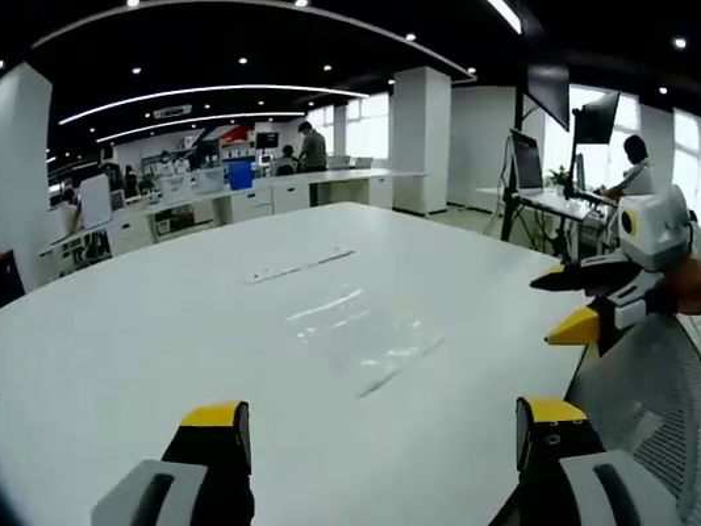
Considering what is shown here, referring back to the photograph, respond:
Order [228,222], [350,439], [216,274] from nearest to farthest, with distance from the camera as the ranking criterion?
1. [350,439]
2. [216,274]
3. [228,222]

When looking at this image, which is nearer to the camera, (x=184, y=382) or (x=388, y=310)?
(x=184, y=382)

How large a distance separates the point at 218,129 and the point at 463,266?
7.109 m

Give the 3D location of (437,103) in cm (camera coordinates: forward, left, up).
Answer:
(392.2, -136.4, 267.7)

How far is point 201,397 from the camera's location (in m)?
0.290

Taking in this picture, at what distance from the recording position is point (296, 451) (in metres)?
0.232

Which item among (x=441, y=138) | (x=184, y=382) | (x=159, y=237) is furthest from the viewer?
(x=441, y=138)

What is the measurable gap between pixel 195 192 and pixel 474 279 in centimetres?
237.4

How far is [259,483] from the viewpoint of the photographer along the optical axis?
193mm

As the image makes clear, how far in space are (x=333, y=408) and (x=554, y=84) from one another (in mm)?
1262

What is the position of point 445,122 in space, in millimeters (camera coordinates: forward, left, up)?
(4152, -1557, 2426)

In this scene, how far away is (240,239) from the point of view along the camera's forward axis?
2.926 feet

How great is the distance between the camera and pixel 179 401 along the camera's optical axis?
0.278 meters

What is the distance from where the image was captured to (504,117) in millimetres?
3845

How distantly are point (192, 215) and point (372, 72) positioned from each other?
159.19 inches

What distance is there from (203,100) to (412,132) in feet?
14.169

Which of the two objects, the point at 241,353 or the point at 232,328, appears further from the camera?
the point at 232,328

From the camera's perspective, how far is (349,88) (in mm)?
5178

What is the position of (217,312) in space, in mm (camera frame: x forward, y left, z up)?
(479, 252, -89)

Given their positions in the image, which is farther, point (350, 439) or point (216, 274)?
point (216, 274)

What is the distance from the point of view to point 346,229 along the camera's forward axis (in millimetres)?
965

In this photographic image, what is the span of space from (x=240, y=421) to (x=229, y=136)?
24.109ft

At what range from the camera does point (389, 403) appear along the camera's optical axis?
291 millimetres
